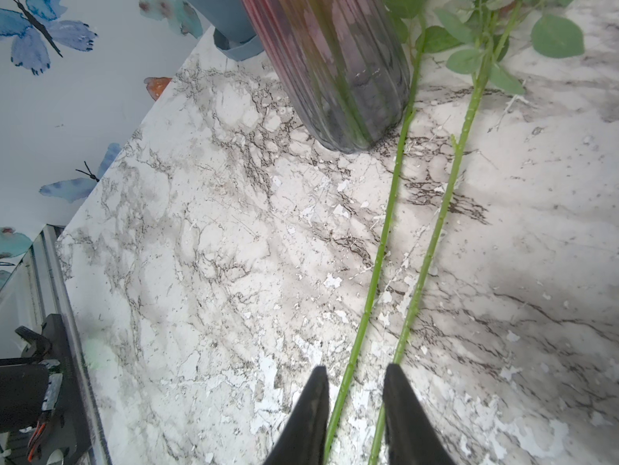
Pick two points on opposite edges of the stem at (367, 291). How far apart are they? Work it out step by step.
Actual size ≈ 30.1 cm
Endpoints: (332, 442), (419, 71)
Apparent size = √((419 − 332)² + (442 − 71)²) = 381 px
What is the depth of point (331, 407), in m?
0.193
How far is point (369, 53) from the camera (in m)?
0.180
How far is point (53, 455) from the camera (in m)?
0.272
